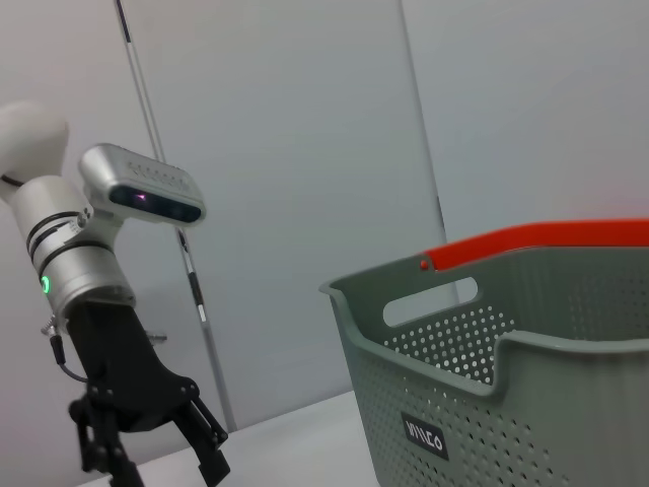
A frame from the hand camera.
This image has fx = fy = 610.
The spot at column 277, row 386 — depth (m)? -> About 0.813m.
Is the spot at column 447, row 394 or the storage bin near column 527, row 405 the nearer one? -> The storage bin near column 527, row 405.
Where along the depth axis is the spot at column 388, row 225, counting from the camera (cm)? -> About 84.6cm.
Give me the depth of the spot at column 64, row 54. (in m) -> About 0.715m.
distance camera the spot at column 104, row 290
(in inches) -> About 20.3in.
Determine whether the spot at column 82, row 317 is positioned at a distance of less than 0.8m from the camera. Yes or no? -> Yes.
